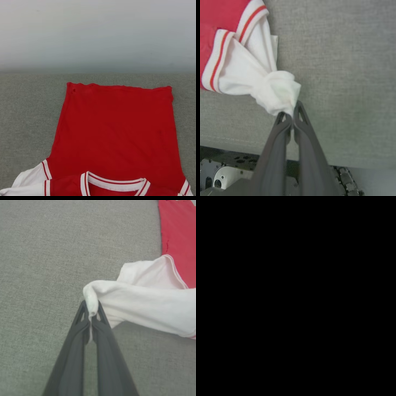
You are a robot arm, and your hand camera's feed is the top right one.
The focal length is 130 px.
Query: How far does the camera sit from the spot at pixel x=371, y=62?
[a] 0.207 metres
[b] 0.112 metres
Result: [b] 0.112 metres
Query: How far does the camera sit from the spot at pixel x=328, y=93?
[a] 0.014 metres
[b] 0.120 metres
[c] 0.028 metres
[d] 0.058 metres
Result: [b] 0.120 metres
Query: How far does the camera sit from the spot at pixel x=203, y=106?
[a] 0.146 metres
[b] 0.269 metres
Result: [a] 0.146 metres
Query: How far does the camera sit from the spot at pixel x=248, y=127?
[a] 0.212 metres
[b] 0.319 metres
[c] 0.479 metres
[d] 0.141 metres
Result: [d] 0.141 metres
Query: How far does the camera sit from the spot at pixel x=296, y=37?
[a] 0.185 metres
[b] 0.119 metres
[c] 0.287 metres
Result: [b] 0.119 metres
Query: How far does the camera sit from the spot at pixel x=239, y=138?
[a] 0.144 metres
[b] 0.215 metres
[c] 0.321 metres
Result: [a] 0.144 metres
